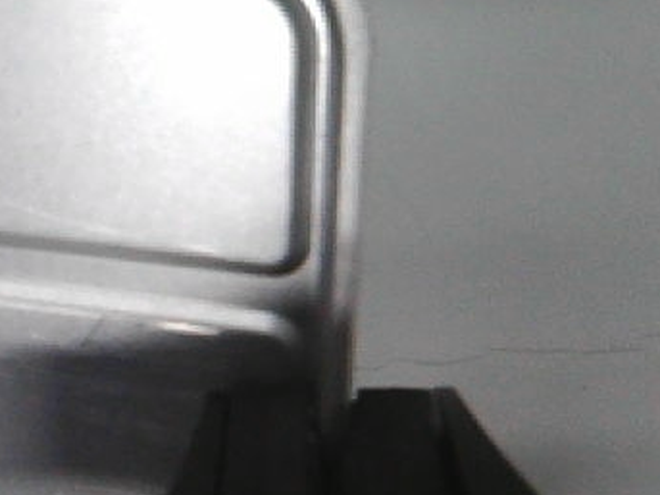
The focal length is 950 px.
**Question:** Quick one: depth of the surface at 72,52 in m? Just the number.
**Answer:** 0.113

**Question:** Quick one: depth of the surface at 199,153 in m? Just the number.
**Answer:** 0.117

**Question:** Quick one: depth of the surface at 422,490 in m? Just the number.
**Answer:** 0.095

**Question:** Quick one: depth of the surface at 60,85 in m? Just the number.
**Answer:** 0.115

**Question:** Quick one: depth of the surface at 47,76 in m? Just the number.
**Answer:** 0.114

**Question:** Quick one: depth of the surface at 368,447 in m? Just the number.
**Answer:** 0.102

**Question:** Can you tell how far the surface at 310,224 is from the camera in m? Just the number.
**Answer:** 0.119

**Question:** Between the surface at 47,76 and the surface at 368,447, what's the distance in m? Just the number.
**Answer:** 0.058

